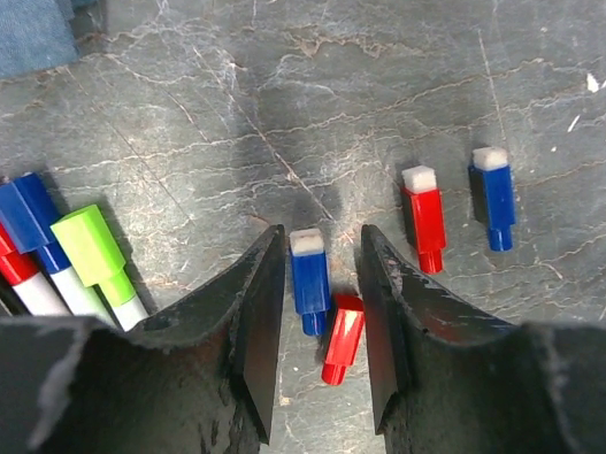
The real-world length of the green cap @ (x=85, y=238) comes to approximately 1.4 inches.
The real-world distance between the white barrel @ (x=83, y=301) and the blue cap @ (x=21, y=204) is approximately 1.5 inches.
